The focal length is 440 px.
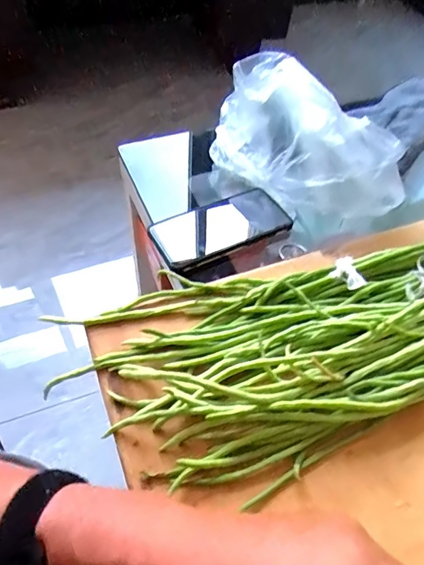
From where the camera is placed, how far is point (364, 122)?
506 millimetres

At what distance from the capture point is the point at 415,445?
1.217ft

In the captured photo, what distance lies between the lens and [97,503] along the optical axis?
0.733ft

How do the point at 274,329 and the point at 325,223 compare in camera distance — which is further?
the point at 325,223

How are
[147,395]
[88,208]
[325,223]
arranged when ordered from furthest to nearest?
1. [88,208]
2. [325,223]
3. [147,395]

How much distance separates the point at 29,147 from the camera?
126.6 centimetres

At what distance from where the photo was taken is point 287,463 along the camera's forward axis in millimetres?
356

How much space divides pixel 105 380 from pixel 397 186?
41.2cm

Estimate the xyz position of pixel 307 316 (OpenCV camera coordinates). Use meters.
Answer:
(0.092, 0.032, 0.424)

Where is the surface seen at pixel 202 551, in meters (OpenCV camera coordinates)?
(-0.004, 0.124, 0.203)

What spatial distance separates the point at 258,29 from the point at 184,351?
1389mm

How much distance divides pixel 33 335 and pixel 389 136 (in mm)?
741

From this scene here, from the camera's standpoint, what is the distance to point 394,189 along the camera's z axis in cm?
54.6

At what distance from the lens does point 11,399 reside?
84.9cm

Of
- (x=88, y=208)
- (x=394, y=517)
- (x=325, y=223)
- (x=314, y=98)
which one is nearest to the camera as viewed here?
(x=394, y=517)

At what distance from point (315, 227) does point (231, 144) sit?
0.29 metres

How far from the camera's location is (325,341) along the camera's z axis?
1.361 feet

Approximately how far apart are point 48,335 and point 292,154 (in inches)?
24.27

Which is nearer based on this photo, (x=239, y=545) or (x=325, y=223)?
(x=239, y=545)

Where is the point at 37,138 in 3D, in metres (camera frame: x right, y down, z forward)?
(-0.503, -0.414, 1.270)

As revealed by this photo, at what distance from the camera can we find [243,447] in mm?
356

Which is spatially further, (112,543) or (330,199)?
(330,199)

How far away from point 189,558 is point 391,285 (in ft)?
1.12
